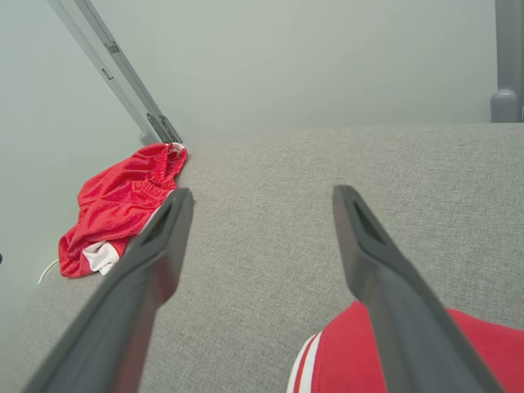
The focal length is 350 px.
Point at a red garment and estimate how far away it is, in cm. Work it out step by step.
Pixel: (126, 190)
Edges: (60, 271), (164, 143)
Size in the image = √((164 − 60)² + (271 − 143)²) = 165 px
True size ≈ 23.9 cm
Depth = focal length × true size / size in the image = 350 × 23.9 / 165 = 50.7 cm
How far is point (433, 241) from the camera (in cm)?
27.8
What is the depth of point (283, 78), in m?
0.82
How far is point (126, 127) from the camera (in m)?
1.07
